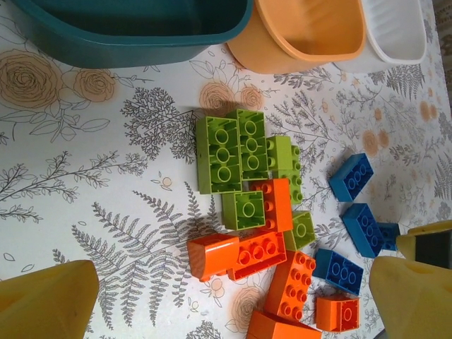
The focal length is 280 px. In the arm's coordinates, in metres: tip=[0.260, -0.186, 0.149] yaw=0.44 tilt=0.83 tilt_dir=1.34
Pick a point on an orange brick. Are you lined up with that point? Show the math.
Orange brick: at (261, 247)
Where the gripper would land if lowered vertically: (130, 241)
Error right in the image ~ 0.116 m
Error up in the image ~ -0.010 m
Image right, in the arm's axes = (cos(yaw), sin(yaw)) = (cos(0.44), sin(0.44)) = (0.905, 0.426)
Image up, in the arm's axes = (-sin(yaw), cos(yaw)) = (-0.426, 0.905)
Move = error right * image right + error up * image up = 0.116 * (0.905, 0.426) + (-0.010) * (-0.426, 0.905) = (0.109, 0.040) m
New position = tip + move = (0.260, -0.186) + (0.109, 0.040) = (0.369, -0.146) m
Length of the move = sqrt(0.109**2 + 0.040**2) = 0.116 m
Lined up (within 0.02 m)? 0.116 >= 0.02, so no
